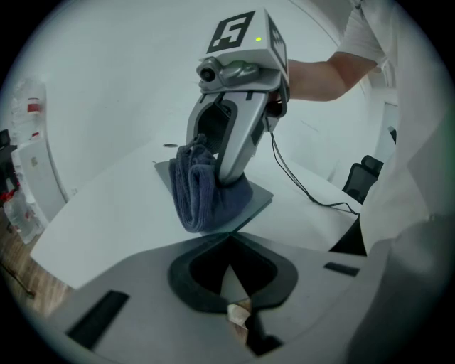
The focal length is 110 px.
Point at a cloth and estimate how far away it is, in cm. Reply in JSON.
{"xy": [206, 205], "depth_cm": 8.6}
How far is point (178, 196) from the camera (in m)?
0.093
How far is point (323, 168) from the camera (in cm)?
92.9
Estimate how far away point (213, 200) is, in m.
0.094
